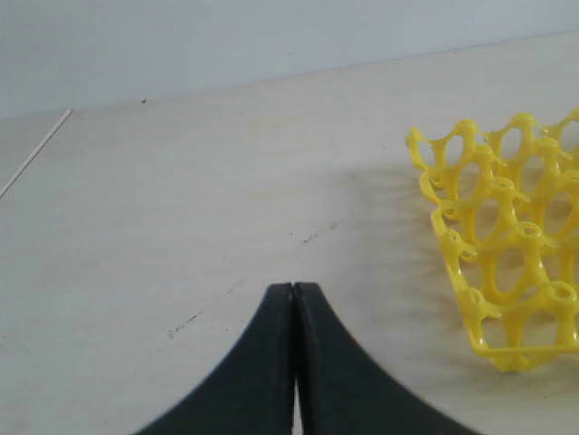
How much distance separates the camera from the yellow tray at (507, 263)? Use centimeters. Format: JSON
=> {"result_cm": 32.7}
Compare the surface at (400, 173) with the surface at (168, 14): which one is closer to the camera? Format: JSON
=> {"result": "surface at (400, 173)"}
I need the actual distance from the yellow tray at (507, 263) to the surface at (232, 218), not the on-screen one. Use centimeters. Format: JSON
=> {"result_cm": 22.9}
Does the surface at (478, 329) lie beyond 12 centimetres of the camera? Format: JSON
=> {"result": true}
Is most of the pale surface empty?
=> Yes, most of the surface has nothing on it.
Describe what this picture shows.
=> A yellow plastic lattice with rounded holes sits at the right side of a pale, scuffed surface, with a dark pointed gripper part at the bottom of the view.
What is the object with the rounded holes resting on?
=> The yellow lattice is resting on a pale, flat surface.
